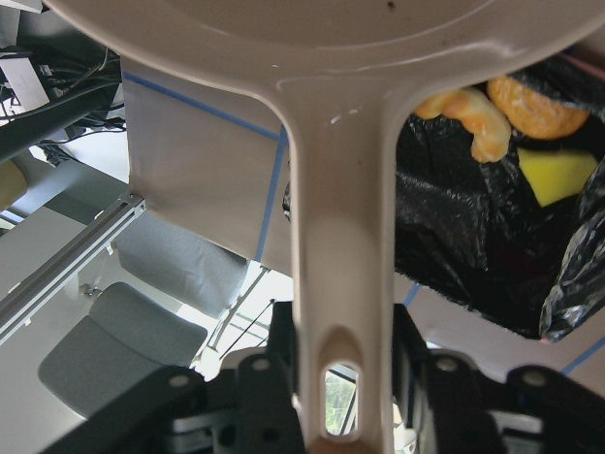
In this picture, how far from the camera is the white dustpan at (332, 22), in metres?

It's roughly 0.158 m from the lens.

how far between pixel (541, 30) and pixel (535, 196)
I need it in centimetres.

Roughly 34.8 cm in a straight line.

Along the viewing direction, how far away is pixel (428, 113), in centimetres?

That's 43.8 cm.

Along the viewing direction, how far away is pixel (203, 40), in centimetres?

15.3 cm.

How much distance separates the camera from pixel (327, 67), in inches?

Around 5.5 in.

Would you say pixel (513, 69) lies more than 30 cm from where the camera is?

no

